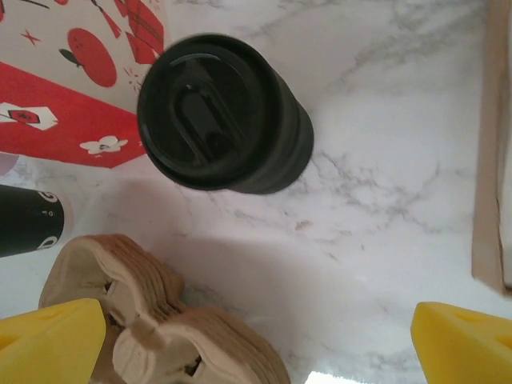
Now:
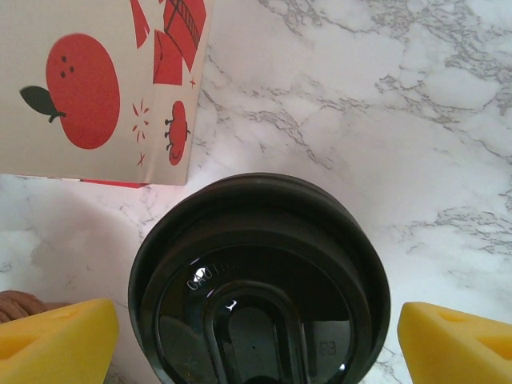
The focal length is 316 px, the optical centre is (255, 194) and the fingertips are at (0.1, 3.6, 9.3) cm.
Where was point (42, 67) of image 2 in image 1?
[66, 41]
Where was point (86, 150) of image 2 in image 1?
[101, 86]
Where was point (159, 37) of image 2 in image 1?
[131, 37]
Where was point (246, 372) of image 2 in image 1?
[202, 130]
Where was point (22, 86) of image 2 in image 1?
[59, 48]
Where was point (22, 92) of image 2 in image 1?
[60, 50]
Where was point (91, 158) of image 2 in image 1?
[106, 91]
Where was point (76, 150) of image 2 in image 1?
[96, 85]
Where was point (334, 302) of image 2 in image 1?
[226, 68]
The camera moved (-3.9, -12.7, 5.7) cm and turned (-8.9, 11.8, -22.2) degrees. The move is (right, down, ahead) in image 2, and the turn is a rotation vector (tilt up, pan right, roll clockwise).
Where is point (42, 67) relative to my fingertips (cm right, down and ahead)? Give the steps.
Same point in image 1: (66, 41)
Lens distortion: small
Without the rotation = (66, 41) rotated by (8.9, -11.8, 22.2) degrees = (43, -150)
Parallax in y = -150 − 67 = -217 px
Pixels from centre = -150 − 194 = -344 px
Depth = (focal length × move down − pixels from centre × move ahead) / parallax = (316 × (-12.7) − (-344) × 5.7) / (-217) = (-4013.2 − (-1960.8)) / (-217) = -2052.4 / (-217) = 9.5 cm
Right of the camera ≈ -6.5 cm
Down from the camera ≈ -3.9 cm
Offset = (right, down, depth) − fingertips = (-6.5, -3.9, 9.5) − (0.1, 3.6, 9.3) = (-6.6, -7.5, 0.2) cm
If I closed now, would that point be between the fingertips? no
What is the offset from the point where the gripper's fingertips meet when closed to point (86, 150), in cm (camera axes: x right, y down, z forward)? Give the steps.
Same point in image 1: (101, 86)
Lens distortion: small
Without the rotation = (101, 86) rotated by (8.9, -11.8, 22.2) degrees = (71, -67)
Parallax in y = -67 − 150 = -217 px
Pixels from centre = -67 − 194 = -261 px
Depth = (focal length × move down − pixels from centre × move ahead) / parallax = (316 × (-12.7) − (-261) × 5.7) / (-217) = (-4013.2 − (-1487.7)) / (-217) = -2525.5 / (-217) = 11.6 cm
Right of the camera = (x − centre x) × depth / focal length = (86 − 255) × 11.6 / 316 = -6.2 cm
Down from the camera = (y − centre y) × depth / focal length = (150 − 194) × 11.6 / 316 = -1.6 cm
Offset = (right, down, depth) − fingertips = (-6.2, -1.6, 11.6) − (0.1, 3.6, 9.3) = (-6.3, -5.2, 2.3) cm
If I closed now, would that point be between the fingertips? no
